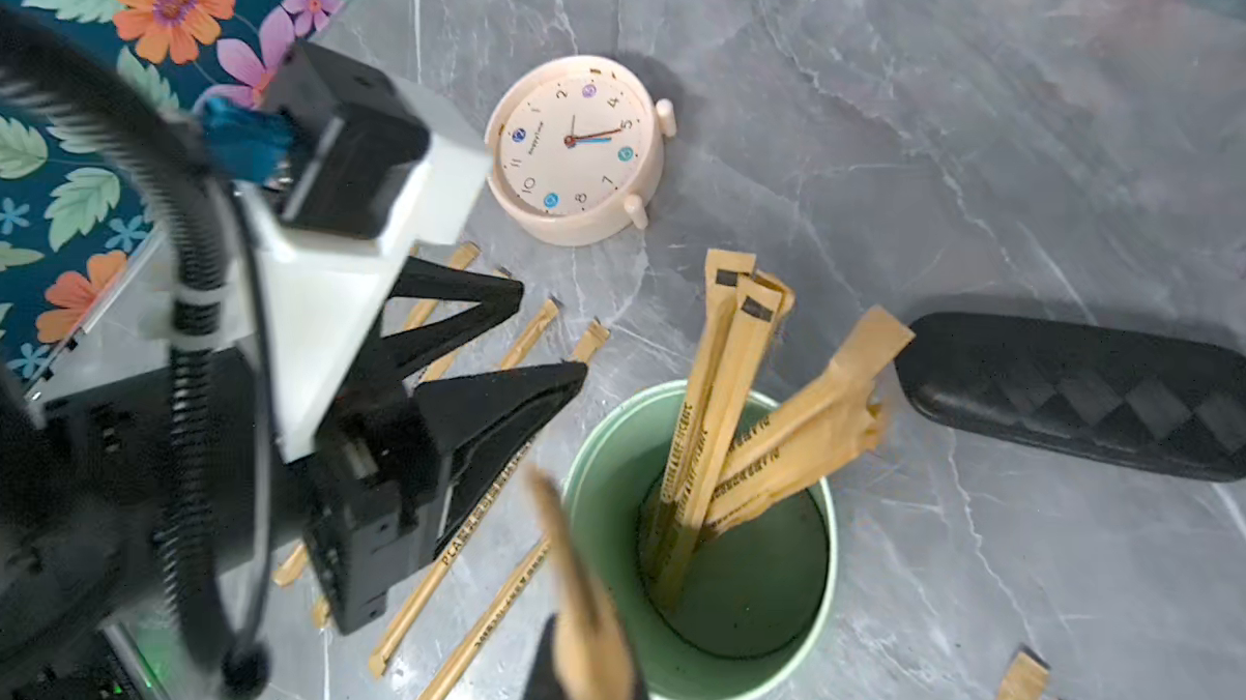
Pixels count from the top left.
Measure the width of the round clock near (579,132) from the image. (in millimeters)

roughly 132 millimeters

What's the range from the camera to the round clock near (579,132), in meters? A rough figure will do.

roughly 0.49 meters

